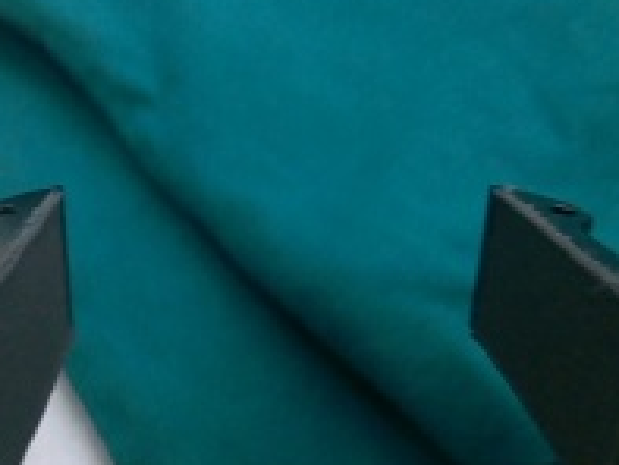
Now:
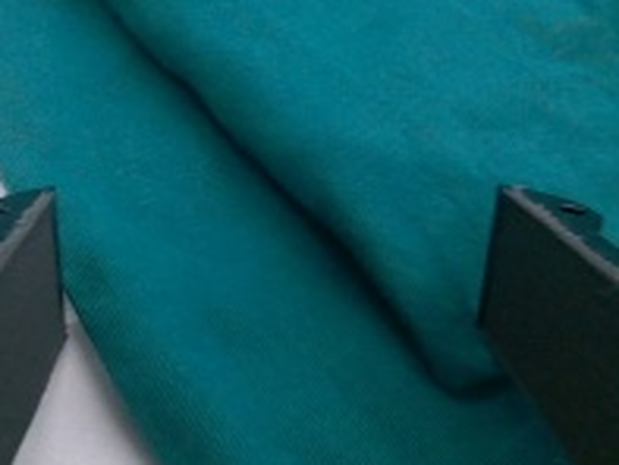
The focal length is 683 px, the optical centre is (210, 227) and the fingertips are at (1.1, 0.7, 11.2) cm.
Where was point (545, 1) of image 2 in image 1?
[523, 133]
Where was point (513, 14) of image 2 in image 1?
[495, 147]
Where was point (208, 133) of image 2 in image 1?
[222, 272]
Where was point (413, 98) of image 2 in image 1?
[407, 230]
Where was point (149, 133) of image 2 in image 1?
[168, 276]
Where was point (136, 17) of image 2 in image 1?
[156, 165]
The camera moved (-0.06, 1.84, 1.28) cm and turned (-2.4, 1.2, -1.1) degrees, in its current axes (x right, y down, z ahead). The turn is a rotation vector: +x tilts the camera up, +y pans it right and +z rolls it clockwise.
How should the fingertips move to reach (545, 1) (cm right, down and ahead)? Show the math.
In image 1: (523, 133)
Lens distortion: small
Corrected for the turn = (523, 133) rotated by (2.4, -1.2, 1.1) degrees = (510, 111)
Shift in y = 111 - 1 = 110 px
Pixels from centre = 111 - 227 = -116 px
Depth = (focal length × move down - pixels from centre × move ahead) / shift = (683 × 1.84 - (-116) × 1.28) / 110 = (1256.72 - (-148.48)) / 110 = 1405.2 / 110 = 12.8 cm
Right of the camera = (x - centre x) × depth / focal length = (545 - 210) × 12.8 / 683 = 6.3 cm
Down from the camera = (y - centre y) × depth / focal length = (1 - 227) × 12.8 / 683 = -4.2 cm
Offset = (right, down, depth) - fingertips = (6.3, -4.2, 12.8) - (1.1, 0.7, 11.2) = (5.2, -4.9, 1.6) cm
Is that point where the fingertips would close? no
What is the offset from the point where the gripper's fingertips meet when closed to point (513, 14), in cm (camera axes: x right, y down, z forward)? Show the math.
In image 1: (495, 147)
Lens distortion: small
Corrected for the turn = (495, 147) rotated by (2.4, -1.2, 1.1) degrees = (482, 124)
Shift in y = 124 - 14 = 110 px
Pixels from centre = 124 - 227 = -103 px
Depth = (focal length × move down - pixels from centre × move ahead) / shift = (683 × 1.84 - (-103) × 1.28) / 110 = (1256.72 - (-131.84)) / 110 = 1388.56 / 110 = 12.6 cm
Right of the camera = (x - centre x) × depth / focal length = (513 - 210) × 12.6 / 683 = 5.6 cm
Down from the camera = (y - centre y) × depth / focal length = (14 - 227) × 12.6 / 683 = -3.9 cm
Offset = (right, down, depth) - fingertips = (5.6, -3.9, 12.6) - (1.1, 0.7, 11.2) = (4.5, -4.6, 1.4) cm
Is that point where the fingertips would close? no
